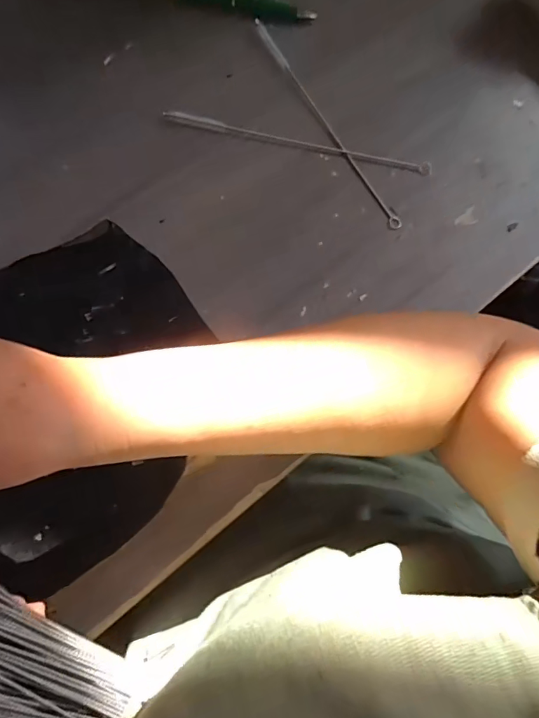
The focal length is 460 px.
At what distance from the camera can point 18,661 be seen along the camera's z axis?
21.9cm

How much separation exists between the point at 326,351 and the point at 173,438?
0.279 feet

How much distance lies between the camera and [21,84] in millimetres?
418

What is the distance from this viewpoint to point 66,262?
14.79 inches

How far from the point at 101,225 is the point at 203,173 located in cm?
9.6

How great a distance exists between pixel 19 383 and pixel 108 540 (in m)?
0.19

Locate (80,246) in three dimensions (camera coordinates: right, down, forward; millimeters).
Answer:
(-155, -92, 380)

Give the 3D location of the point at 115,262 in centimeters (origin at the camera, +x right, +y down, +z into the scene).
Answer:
(-12.5, -7.8, 37.6)

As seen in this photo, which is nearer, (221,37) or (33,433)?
(33,433)

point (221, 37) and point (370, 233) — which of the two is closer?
point (370, 233)

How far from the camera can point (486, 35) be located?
42.2 cm

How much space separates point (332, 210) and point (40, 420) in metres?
0.29

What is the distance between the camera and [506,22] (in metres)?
0.42

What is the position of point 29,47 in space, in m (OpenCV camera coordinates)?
(-0.219, -0.285, 0.424)

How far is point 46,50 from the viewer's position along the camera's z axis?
0.42 m

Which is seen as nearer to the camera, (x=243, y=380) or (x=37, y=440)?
(x=37, y=440)

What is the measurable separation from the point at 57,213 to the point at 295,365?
0.28 m

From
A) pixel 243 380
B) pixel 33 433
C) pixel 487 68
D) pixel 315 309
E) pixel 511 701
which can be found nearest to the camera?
pixel 511 701

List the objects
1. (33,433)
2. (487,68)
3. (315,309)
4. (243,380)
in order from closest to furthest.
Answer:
(33,433), (243,380), (315,309), (487,68)

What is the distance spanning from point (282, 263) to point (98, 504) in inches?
9.11

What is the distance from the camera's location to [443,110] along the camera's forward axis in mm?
420

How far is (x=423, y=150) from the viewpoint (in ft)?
1.36

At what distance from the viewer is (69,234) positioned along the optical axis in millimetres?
383
